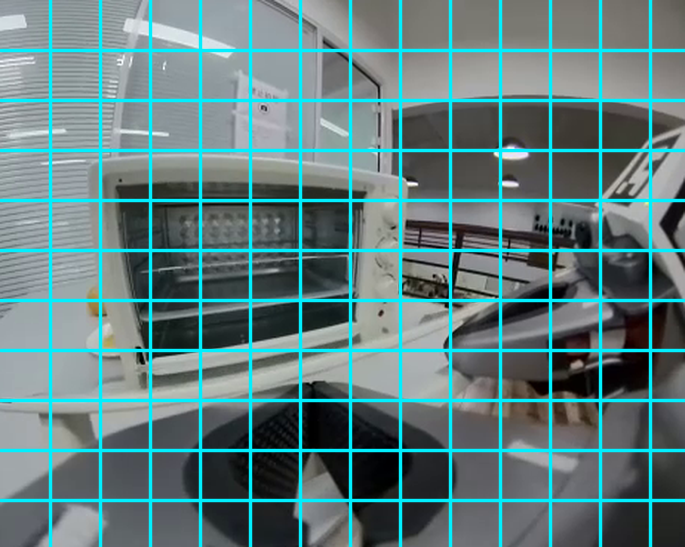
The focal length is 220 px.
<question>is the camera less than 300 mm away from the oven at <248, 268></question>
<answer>no</answer>
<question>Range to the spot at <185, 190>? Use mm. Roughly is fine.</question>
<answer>roughly 206 mm</answer>
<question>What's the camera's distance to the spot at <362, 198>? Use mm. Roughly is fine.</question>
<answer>roughly 320 mm</answer>
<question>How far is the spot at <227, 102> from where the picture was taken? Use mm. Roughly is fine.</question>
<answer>roughly 802 mm</answer>
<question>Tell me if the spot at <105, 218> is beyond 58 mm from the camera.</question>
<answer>yes</answer>
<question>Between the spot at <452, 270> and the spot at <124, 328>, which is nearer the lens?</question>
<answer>the spot at <124, 328></answer>
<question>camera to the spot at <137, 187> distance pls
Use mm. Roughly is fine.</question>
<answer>roughly 161 mm</answer>
